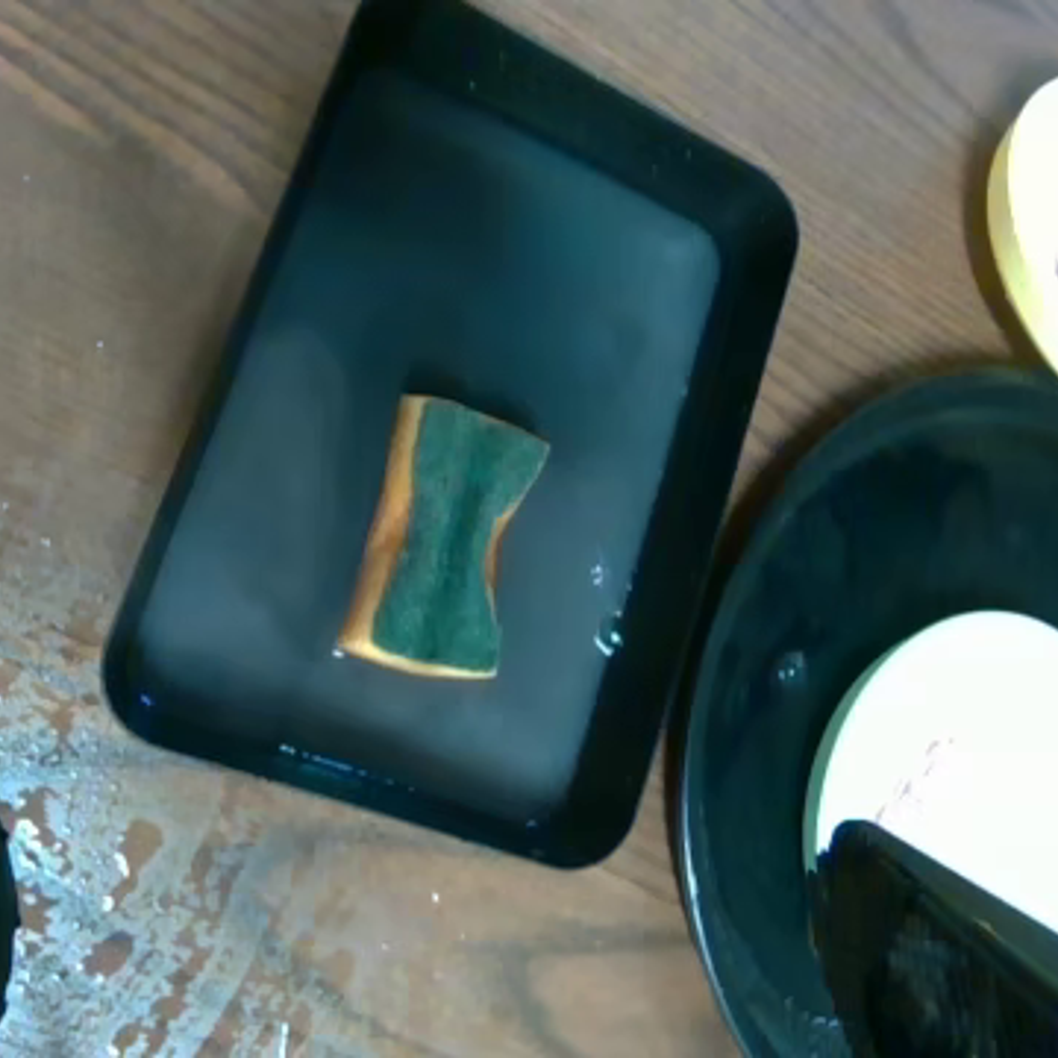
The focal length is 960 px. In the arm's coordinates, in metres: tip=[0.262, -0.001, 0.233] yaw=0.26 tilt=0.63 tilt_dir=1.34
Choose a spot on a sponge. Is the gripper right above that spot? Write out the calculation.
Sponge: pixel (462, 456)
Going straight down, the gripper lands at: (179, 689)
Gap right in the image ≈ 0.089 m
Gap up in the image ≈ 0.080 m
Image right, in the arm's axes = (cos(yaw), sin(yaw)) = (cos(0.26), sin(0.26)) = (0.966, 0.257)
Image up, in the arm's axes = (-sin(yaw), cos(yaw)) = (-0.257, 0.966)
Move = gap right × image right + gap up × image up = 0.089 × (0.966, 0.257) + 0.080 × (-0.257, 0.966) = (0.065, 0.100) m
Goal = tip + move = (0.262, -0.001) + (0.065, 0.100) = (0.327, 0.099) m
Distance to move = √(0.065² + 0.100²) = 0.119 m
Lined up (within 0.02 m)? 0.119 ≥ 0.02, so no
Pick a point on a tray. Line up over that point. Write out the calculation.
Tray: pixel (530, 260)
Going straight down, the gripper lands at: (179, 689)
Gap right in the image ≈ 0.128 m
Gap up in the image ≈ 0.163 m
Image right, in the arm's axes = (cos(yaw), sin(yaw)) = (cos(0.26), sin(0.26)) = (0.966, 0.257)
Image up, in the arm's axes = (-sin(yaw), cos(yaw)) = (-0.257, 0.966)
Move = gap right × image right + gap up × image up = 0.128 × (0.966, 0.257) + 0.163 × (-0.257, 0.966) = (0.082, 0.190) m
Goal = tip + move = (0.262, -0.001) + (0.082, 0.190) = (0.344, 0.189) m
Distance to move = √(0.082² + 0.190²) = 0.207 m
Already lined up (within 0.02 m)? 0.207 ≥ 0.02, so no
